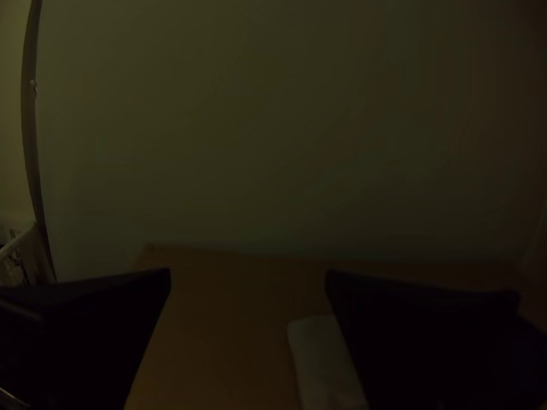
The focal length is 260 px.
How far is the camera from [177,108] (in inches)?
19.36

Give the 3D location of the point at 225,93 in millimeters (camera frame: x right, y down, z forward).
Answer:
(-93, -226, 489)

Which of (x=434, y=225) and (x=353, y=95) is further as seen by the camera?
(x=434, y=225)

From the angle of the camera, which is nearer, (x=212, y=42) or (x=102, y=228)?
(x=212, y=42)

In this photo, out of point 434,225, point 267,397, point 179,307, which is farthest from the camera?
point 434,225

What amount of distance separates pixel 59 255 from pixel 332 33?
0.958 m

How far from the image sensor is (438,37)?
44.7 centimetres

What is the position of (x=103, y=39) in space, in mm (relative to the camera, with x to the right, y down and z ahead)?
(-367, -377, 408)

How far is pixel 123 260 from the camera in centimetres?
62.0

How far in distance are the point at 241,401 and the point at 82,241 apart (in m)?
0.614

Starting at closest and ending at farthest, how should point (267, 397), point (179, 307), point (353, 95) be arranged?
point (267, 397) → point (179, 307) → point (353, 95)

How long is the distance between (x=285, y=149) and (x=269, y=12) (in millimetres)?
298

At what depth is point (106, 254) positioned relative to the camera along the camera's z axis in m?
0.611

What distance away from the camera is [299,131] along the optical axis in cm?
52.9

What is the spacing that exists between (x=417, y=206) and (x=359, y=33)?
44.1cm

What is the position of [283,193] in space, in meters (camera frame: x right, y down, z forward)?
(0.023, -0.024, 0.578)

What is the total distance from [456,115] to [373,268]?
0.451 metres

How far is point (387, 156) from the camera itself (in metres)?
0.559

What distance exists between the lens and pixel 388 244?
64.4 cm

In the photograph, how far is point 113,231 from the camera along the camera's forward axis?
1.923 ft

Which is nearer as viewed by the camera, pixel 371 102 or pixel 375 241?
pixel 371 102

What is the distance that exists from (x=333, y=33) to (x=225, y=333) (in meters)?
0.603

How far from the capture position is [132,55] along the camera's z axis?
0.434 meters
